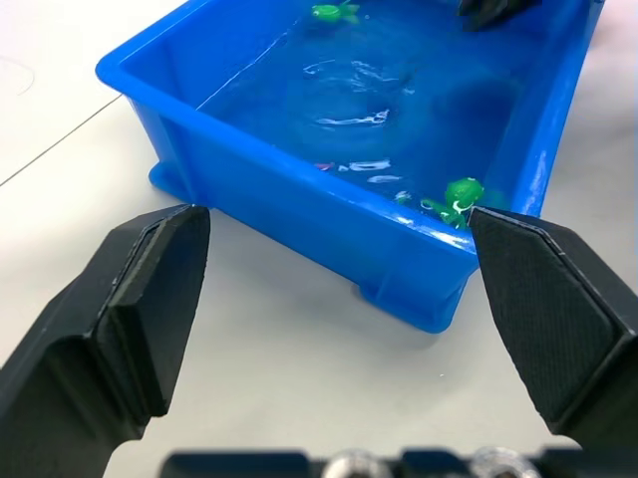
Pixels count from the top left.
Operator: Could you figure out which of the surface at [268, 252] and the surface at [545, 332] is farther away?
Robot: the surface at [268, 252]
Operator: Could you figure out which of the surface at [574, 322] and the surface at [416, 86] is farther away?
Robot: the surface at [416, 86]
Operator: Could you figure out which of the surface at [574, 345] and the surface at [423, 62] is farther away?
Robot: the surface at [423, 62]
